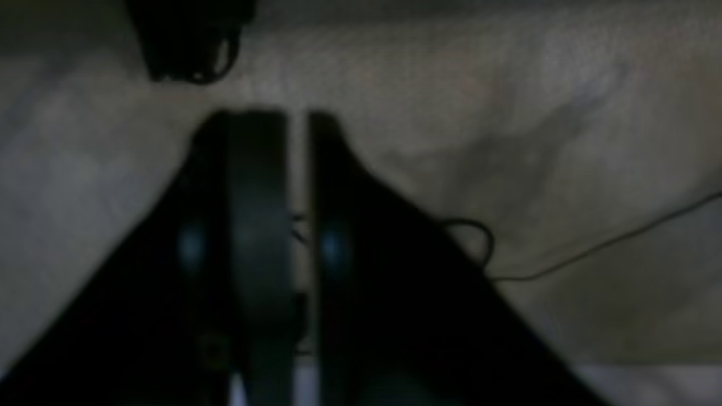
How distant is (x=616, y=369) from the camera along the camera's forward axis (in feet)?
3.498

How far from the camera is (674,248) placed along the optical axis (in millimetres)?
871

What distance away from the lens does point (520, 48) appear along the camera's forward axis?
0.660 metres

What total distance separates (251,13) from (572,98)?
31.0 centimetres

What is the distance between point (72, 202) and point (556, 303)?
599 mm

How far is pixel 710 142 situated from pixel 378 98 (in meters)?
0.331

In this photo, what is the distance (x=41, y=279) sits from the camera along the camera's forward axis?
87.2 centimetres

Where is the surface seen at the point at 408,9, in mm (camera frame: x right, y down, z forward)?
(38, -163, 626)

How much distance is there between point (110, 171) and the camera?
0.742 m

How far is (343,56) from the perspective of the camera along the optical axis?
65.6 cm

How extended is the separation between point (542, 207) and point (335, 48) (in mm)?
309

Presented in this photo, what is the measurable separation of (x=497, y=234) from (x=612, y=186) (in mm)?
131

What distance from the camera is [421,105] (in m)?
0.702

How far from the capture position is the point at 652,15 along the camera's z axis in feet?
2.099

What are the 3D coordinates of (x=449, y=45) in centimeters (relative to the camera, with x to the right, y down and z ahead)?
(7.5, -13.8, 65.3)

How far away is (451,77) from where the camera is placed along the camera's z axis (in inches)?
26.79

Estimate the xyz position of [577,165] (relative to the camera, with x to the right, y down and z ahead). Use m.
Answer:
(0.218, -0.038, 0.768)

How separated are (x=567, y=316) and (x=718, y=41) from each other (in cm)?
42.0
